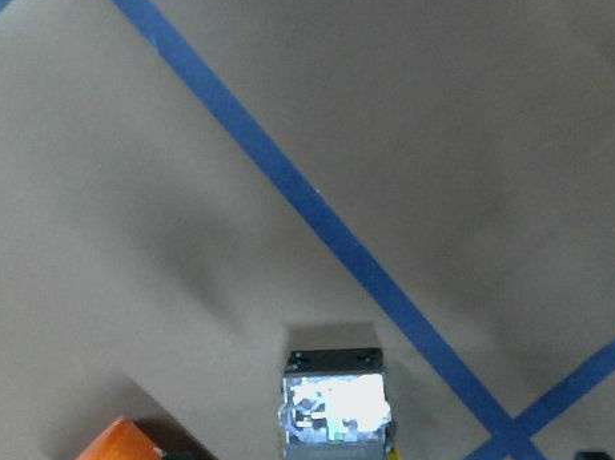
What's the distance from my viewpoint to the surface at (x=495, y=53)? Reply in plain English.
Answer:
208 millimetres, roughly.
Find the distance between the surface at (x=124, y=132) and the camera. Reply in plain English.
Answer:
219 millimetres from the camera.
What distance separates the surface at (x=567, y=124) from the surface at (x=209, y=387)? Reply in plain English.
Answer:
Approximately 160 millimetres.
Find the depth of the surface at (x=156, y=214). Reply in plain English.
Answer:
About 222 millimetres from the camera.
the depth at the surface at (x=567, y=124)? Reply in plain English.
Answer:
Its depth is about 209 millimetres.
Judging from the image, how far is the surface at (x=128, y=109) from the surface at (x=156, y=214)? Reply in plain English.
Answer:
My estimate is 38 millimetres.
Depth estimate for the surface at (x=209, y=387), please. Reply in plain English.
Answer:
About 230 millimetres from the camera.
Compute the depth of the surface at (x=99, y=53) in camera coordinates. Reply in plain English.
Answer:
Maybe 216 millimetres.
